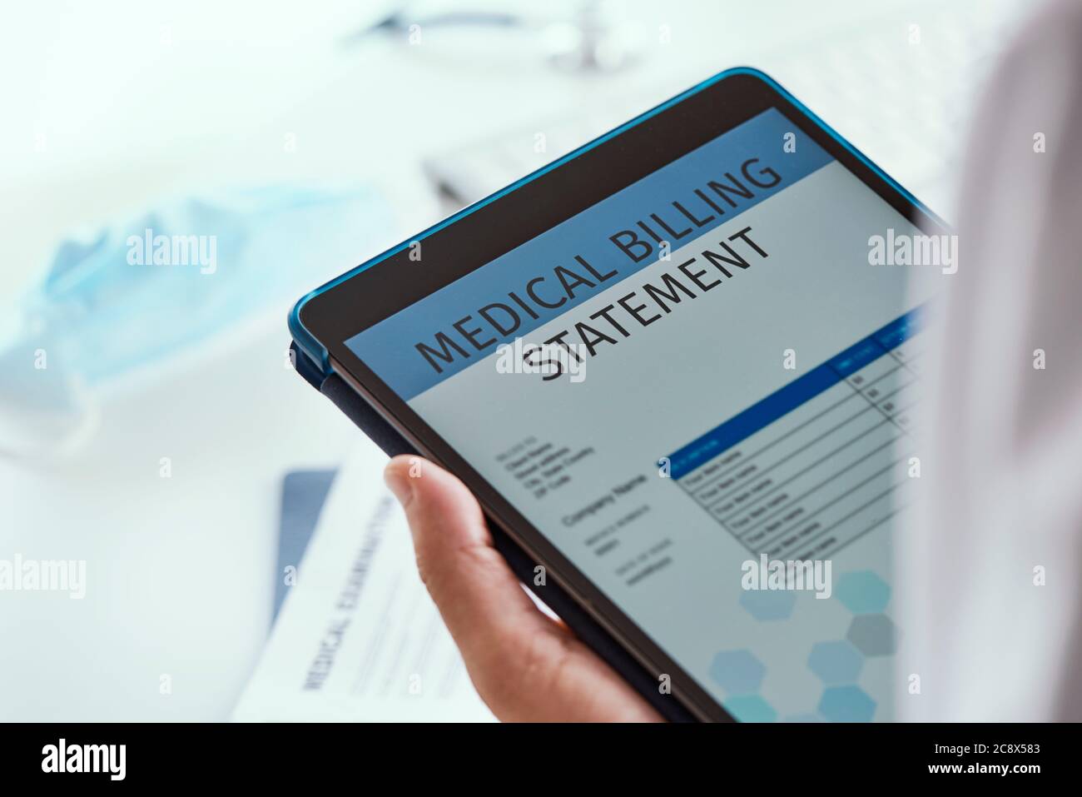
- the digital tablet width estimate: 163 mm.
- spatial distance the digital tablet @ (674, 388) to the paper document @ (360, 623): 178 mm.
